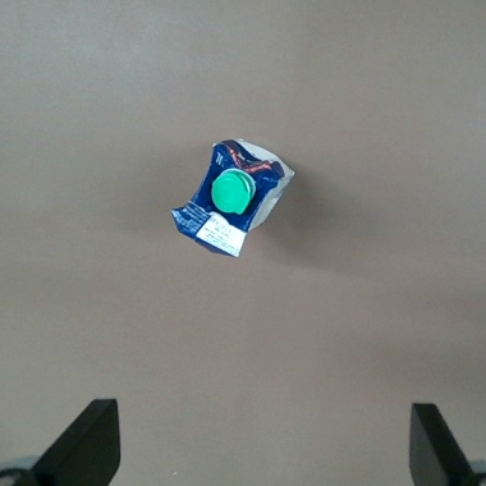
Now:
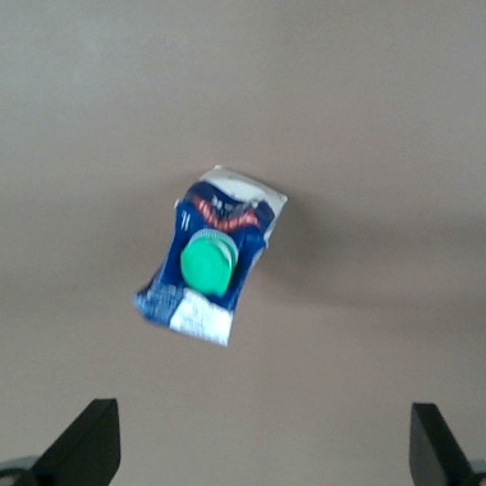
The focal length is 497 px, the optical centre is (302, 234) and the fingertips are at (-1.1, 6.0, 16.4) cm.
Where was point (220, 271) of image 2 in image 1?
[241, 197]
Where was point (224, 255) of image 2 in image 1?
[246, 185]
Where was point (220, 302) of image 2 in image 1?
[237, 223]
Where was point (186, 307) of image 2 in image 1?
[210, 225]
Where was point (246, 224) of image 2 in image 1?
[263, 169]
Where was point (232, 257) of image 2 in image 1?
[251, 189]
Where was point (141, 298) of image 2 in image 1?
[177, 213]
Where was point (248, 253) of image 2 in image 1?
[263, 190]
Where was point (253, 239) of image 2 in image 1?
[268, 180]
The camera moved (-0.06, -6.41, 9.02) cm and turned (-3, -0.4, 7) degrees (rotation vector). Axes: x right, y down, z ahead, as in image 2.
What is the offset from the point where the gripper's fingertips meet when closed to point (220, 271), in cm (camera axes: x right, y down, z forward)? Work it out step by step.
Match in image 1: (241, 197)
Lens distortion: small
With the camera's turn undone = (241, 197) rotated by (3, 0.4, -7) degrees = (239, 178)
Disparity in y = 178 - 271 = -93 px
Pixels from centre = 178 - 234 = -56 px
Depth = (focal length * move down - pixels from centre * move ahead) / disparity = (497 * (-6.41) - (-56) * 9.02) / (-93) = (-3185.77 - (-505.12)) / (-93) = -2680.65 / (-93) = 28.8 cm
Right of the camera = (x - centre x) * depth / focal length = (220 - 302) * 28.8 / 497 = -4.8 cm
Down from the camera = (y - centre y) * depth / focal length = (271 - 234) * 28.8 / 497 = 2.1 cm
From the fingertips = (right, down, depth) - fingertips = (-4.8, 2.1, 28.8) - (-1.1, 6.0, 16.4) = (-3.7, -3.9, 12.4) cm
Would closing now pinch that exact spot? no
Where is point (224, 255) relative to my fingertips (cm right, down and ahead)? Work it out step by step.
Match in image 1: (246, 185)
Lens distortion: small
With the camera's turn undone = (246, 185) rotated by (3, 0.4, -7) degrees = (242, 166)
Disparity in y = 166 - 255 = -89 px
Pixels from centre = 166 - 234 = -68 px
Depth = (focal length * move down - pixels from centre * move ahead) / disparity = (497 * (-6.41) - (-68) * 9.02) / (-89) = (-3185.77 - (-613.36)) / (-89) = -2572.41 / (-89) = 28.9 cm
Right of the camera = (x - centre x) * depth / focal length = (224 - 302) * 28.9 / 497 = -4.5 cm
Down from the camera = (y - centre y) * depth / focal length = (255 - 234) * 28.9 / 497 = 1.2 cm
From the fingertips = (right, down, depth) - fingertips = (-4.5, 1.2, 28.9) - (-1.1, 6.0, 16.4) = (-3.4, -4.8, 12.5) cm
Would closing now pinch that exact spot? no
